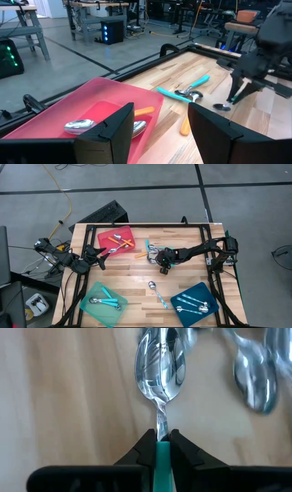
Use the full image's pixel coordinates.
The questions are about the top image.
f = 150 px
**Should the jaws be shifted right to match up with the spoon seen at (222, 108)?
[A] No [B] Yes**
B

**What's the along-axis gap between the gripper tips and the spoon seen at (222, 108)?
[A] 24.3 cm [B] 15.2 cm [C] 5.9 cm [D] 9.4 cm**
A

